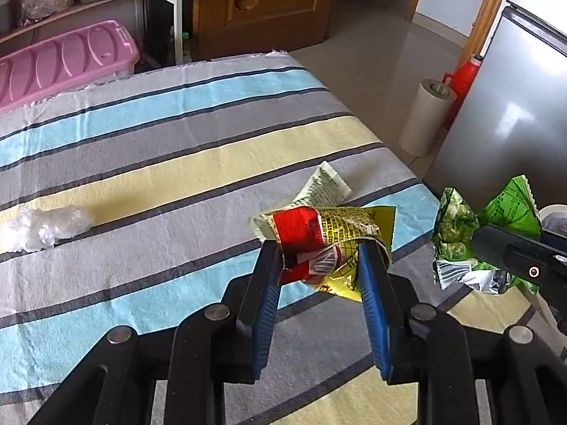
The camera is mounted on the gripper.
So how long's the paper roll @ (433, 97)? 27.4 cm
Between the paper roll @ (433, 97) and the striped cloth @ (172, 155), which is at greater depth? The paper roll
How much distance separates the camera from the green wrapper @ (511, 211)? 14.6 cm
